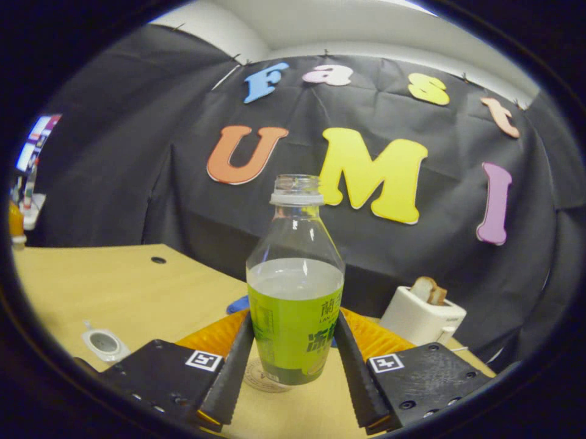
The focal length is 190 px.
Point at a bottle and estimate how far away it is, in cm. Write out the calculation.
Position in the image: (295, 267)
Opposite edges: (246, 279), (343, 279)
Size in pixels = 343 - 246 = 97 px
Physical size: about 5.6 cm
Distance from the camera = focal length * physical size / size in pixels = 190 * 5.6 / 97 = 11.0 cm
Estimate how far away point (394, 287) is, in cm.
51.2
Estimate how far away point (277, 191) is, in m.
0.112
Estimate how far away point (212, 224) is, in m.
0.700
